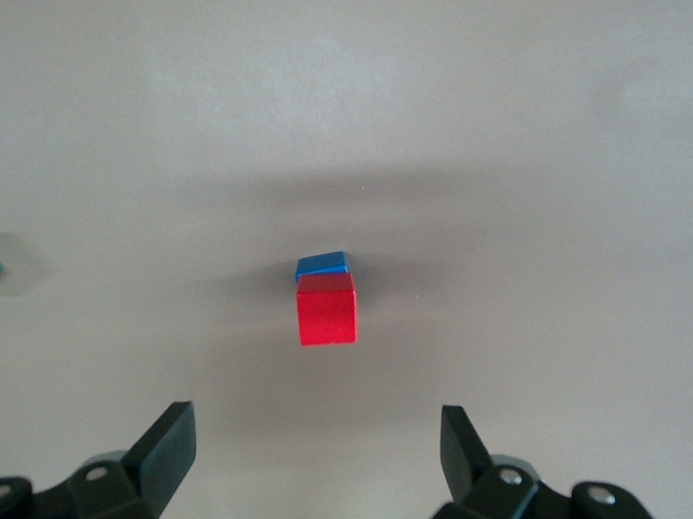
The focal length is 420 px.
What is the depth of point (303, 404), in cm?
49.2
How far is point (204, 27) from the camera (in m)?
0.369
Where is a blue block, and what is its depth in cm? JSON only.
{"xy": [323, 265], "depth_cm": 40.4}
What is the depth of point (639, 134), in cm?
42.0
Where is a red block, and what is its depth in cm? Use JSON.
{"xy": [325, 307], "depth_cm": 35.1}
